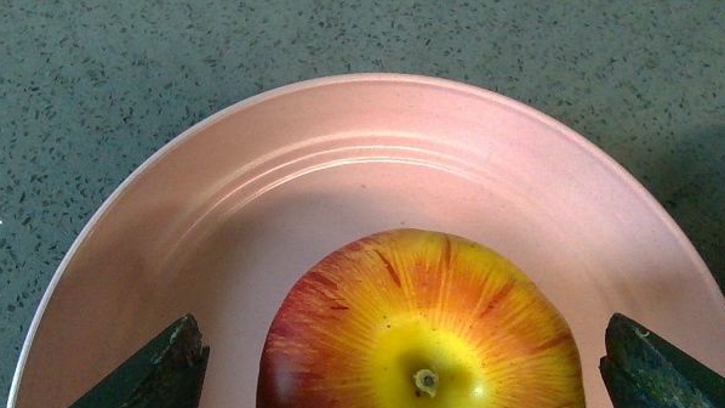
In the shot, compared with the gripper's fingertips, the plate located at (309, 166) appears higher.
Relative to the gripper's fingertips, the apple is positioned 0.4cm right, 0.1cm down and 1.5cm back.
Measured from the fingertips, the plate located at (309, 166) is 8.1cm away.
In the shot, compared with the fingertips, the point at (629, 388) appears lower.
